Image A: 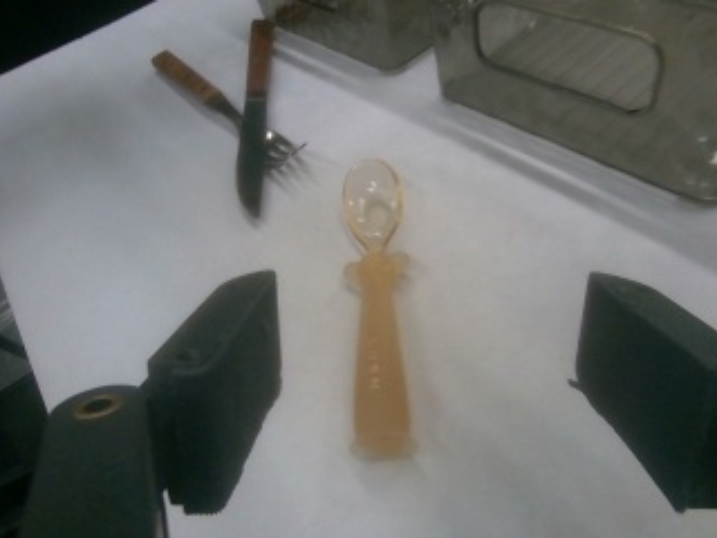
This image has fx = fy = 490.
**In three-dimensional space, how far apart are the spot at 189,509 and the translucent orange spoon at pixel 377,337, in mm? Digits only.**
107

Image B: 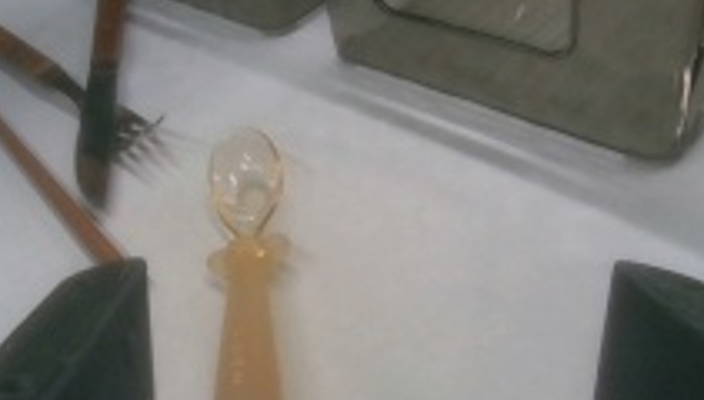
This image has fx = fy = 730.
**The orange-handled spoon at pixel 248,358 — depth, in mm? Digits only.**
193

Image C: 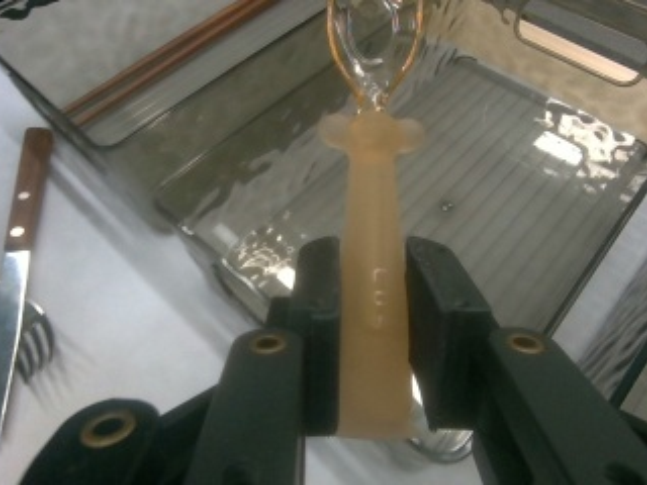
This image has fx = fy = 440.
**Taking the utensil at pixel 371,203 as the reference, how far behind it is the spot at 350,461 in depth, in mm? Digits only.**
111

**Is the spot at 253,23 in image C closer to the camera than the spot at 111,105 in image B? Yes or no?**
No.

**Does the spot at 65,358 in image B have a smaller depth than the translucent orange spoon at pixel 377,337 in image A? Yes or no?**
Yes.

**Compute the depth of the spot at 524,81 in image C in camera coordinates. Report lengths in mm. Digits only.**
314

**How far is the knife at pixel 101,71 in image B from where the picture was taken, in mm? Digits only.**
339

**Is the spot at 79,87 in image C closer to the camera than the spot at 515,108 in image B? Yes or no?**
No.

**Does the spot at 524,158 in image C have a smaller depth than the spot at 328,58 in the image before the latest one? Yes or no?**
Yes.

